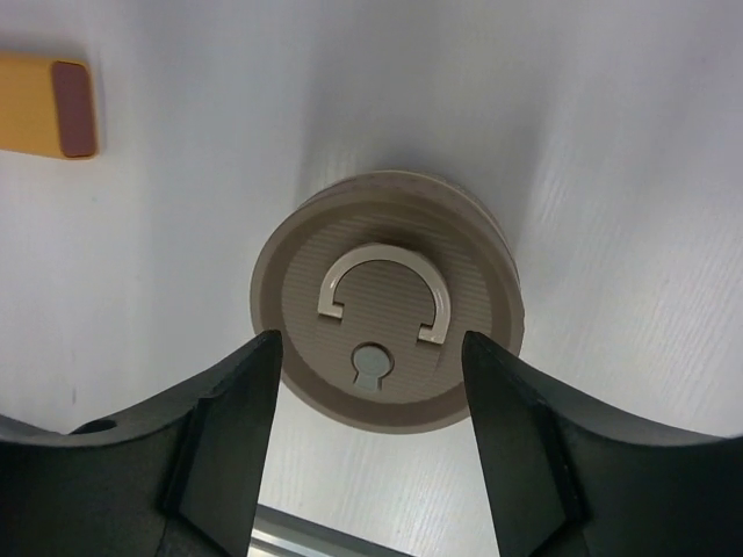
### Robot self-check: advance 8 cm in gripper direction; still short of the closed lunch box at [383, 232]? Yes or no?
No

